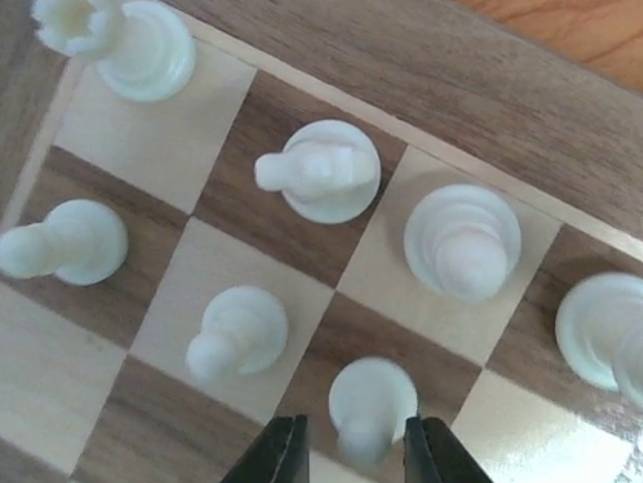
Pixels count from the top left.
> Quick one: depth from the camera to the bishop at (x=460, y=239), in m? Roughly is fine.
0.08 meters or so.
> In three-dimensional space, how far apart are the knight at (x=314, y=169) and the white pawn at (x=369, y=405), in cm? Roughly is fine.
Roughly 5 centimeters in a straight line.
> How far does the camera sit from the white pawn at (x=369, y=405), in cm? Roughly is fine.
Looks like 11 centimeters.
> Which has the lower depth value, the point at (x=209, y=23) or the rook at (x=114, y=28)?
The rook at (x=114, y=28) is closer.
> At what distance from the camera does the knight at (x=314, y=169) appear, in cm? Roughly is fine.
8 centimeters.
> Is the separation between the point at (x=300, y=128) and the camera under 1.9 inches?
No
